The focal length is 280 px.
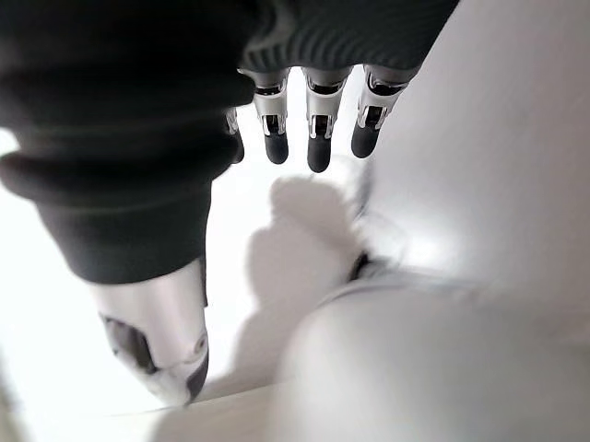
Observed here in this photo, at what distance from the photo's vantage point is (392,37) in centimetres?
7.5

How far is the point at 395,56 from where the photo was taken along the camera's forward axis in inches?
3.32

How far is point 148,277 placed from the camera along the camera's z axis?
0.064 meters

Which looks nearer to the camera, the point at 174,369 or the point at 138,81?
the point at 138,81

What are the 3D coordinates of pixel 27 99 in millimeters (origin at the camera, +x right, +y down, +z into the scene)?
(-42, -20, 44)

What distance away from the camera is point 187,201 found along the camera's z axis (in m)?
0.062

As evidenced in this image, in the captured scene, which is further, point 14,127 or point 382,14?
point 382,14

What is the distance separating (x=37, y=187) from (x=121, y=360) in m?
0.049

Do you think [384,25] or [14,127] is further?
[384,25]

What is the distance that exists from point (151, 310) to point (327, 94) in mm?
131

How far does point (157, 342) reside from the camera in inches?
2.78

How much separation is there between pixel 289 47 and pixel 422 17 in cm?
3.5

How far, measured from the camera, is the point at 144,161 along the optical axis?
0.178 feet

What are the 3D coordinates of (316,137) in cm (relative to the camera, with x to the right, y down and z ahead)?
(1.4, -5.4, 17.0)

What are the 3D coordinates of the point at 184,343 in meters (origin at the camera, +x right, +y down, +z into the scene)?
(-0.029, 0.032, 0.076)

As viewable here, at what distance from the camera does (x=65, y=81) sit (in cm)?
4.4

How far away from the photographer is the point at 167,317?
2.73 inches

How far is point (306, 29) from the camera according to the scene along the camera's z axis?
6.8 cm

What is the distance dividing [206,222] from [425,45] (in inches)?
3.21

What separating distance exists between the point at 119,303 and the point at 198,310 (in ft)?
0.070

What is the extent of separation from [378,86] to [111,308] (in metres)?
0.127
